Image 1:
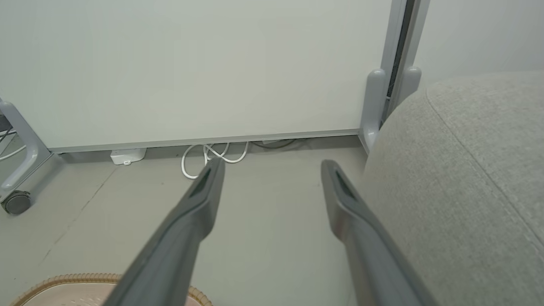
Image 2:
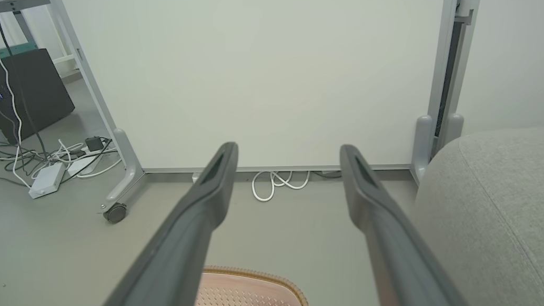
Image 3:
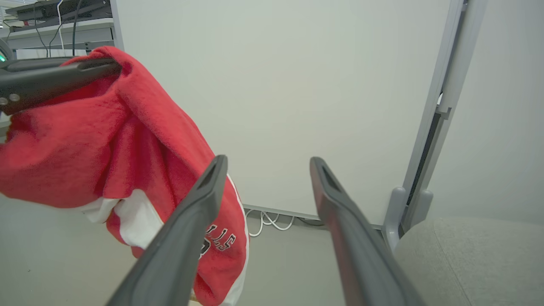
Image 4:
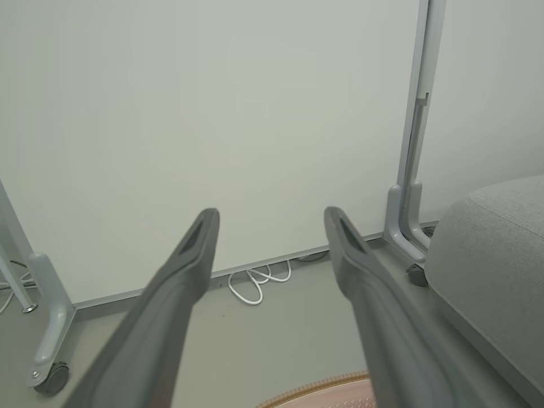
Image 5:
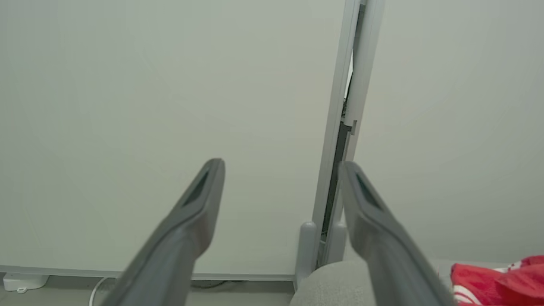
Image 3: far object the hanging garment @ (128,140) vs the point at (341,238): the hanging garment @ (128,140)
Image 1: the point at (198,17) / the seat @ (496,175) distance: 53.1 cm
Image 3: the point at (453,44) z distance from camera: 49.4 cm
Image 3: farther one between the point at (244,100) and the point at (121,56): the point at (244,100)
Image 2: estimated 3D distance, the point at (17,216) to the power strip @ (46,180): 17.2 cm
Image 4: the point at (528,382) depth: 42.5 cm
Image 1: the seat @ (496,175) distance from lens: 16.3 cm
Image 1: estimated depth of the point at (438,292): 17.3 cm
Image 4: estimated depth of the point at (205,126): 61.4 cm
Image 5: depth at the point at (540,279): 20.8 cm
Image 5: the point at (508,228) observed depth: 74.8 cm
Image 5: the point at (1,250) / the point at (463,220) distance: 115.1 cm
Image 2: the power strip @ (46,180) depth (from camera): 110.0 cm
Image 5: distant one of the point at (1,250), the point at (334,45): the point at (1,250)
